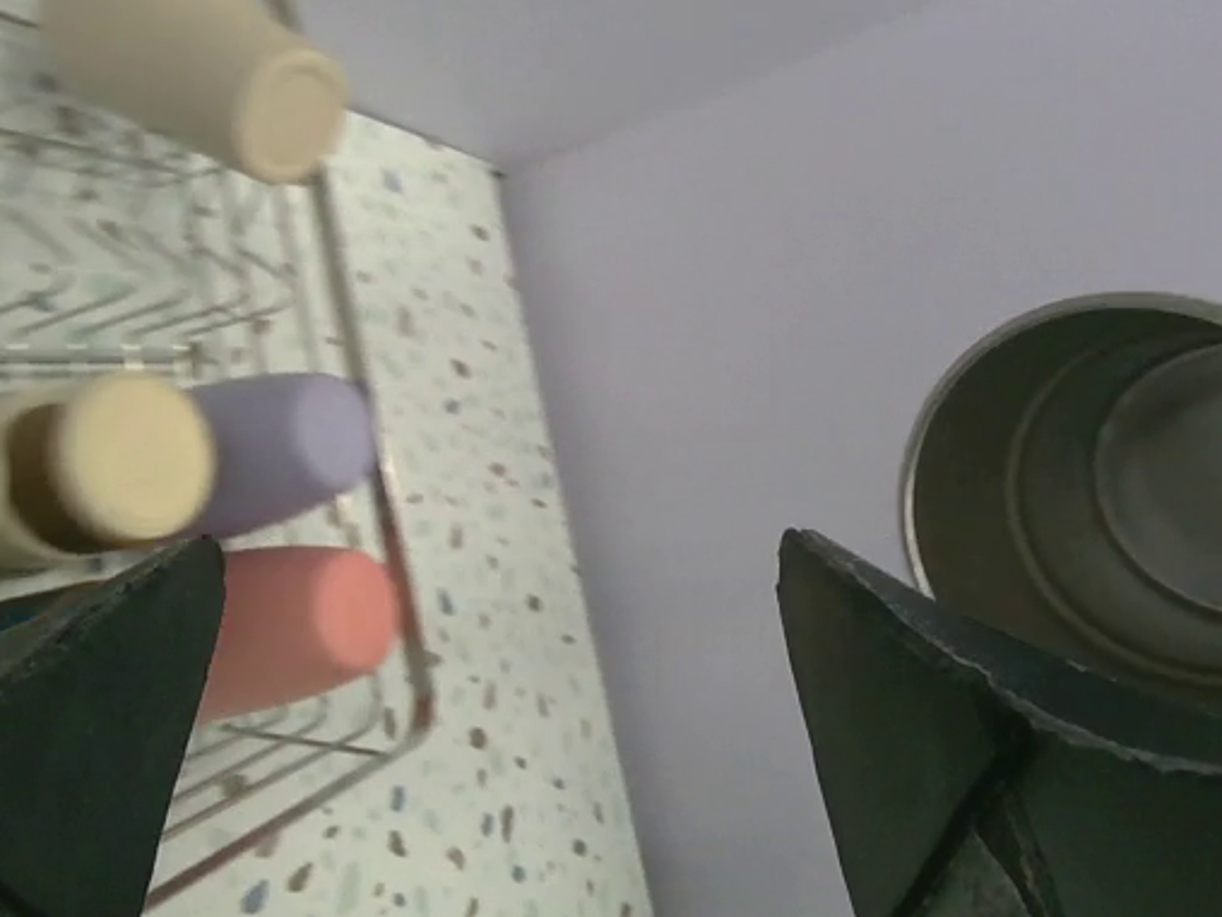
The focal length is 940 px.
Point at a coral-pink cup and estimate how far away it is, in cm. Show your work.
Pixel: (311, 612)
Edge pixels: (299, 547), (299, 699)
Size in the image = 699 - 547 = 152 px
Physical size: about 6.3 cm
Depth = focal length * physical size / size in the image = 940 * 6.3 / 152 = 39.0 cm
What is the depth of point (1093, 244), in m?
0.699
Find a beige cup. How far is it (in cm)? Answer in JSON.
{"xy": [157, 42], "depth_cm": 39.5}
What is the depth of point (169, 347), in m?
0.509
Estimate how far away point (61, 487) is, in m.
0.323
